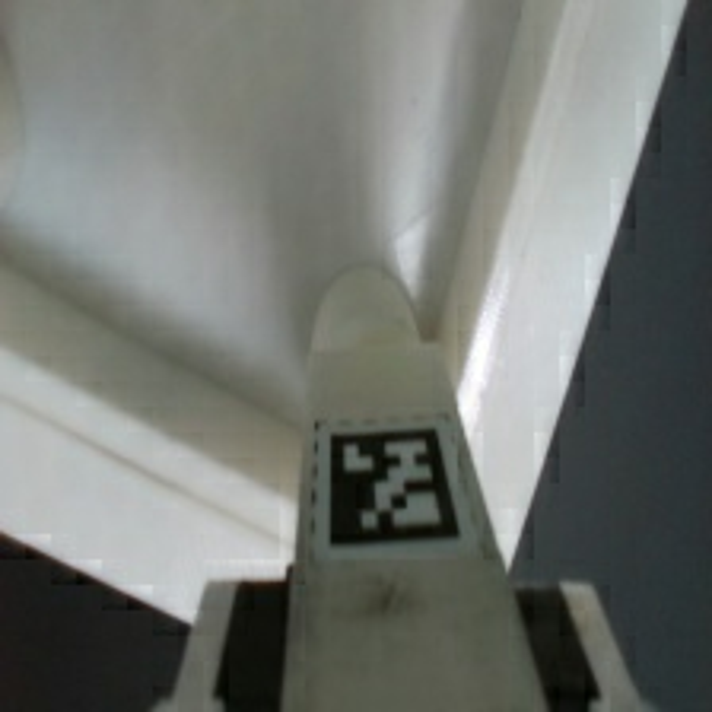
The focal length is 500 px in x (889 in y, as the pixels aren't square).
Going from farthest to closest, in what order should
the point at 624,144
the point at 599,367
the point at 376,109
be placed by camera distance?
the point at 599,367, the point at 376,109, the point at 624,144

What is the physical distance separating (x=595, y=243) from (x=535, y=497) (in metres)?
0.063

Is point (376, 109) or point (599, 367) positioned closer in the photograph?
point (376, 109)

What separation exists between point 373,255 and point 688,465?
0.386 feet

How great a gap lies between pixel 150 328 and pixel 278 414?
0.128 feet

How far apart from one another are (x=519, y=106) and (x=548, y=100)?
1.1 centimetres

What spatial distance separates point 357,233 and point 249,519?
54 mm

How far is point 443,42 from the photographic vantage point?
0.449ft

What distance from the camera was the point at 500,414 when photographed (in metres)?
0.130

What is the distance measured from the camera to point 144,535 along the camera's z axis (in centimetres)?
13.1

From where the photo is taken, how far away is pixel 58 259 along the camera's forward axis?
5.50 inches

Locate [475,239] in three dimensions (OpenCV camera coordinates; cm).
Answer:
(3.1, -1.7, 13.8)

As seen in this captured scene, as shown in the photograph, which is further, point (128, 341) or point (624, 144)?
point (128, 341)

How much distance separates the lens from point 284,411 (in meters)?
0.154

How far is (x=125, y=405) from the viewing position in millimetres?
128

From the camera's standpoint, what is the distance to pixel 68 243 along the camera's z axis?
13.9cm

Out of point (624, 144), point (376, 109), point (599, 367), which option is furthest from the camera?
point (599, 367)

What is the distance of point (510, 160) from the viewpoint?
126 millimetres

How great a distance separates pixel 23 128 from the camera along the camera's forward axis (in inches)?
5.21

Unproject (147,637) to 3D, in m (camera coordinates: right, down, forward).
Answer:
(-0.071, 0.054, 0.167)

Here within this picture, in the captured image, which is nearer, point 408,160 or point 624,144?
point 624,144

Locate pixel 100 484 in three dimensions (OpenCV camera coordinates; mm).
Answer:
(-66, 19, 128)

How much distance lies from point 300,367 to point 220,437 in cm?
2.7
